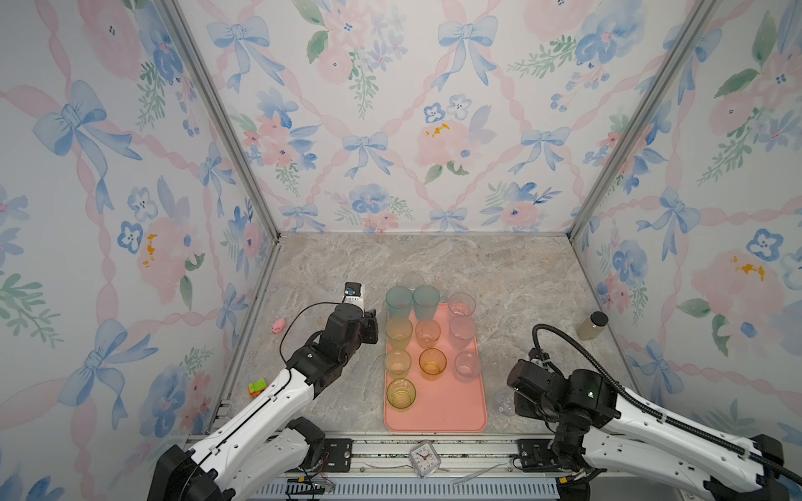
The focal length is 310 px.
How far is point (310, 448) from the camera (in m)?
0.644
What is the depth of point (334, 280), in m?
1.104
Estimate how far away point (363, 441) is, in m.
0.788
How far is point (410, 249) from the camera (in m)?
1.205
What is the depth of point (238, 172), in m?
1.022
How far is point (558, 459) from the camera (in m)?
0.664
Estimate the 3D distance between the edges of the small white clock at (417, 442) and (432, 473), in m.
0.072
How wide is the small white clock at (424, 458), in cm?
7.2
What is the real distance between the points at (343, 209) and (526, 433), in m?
0.938
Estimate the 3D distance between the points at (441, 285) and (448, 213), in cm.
30.7
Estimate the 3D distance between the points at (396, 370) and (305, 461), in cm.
32.4
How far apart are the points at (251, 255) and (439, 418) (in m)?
0.835
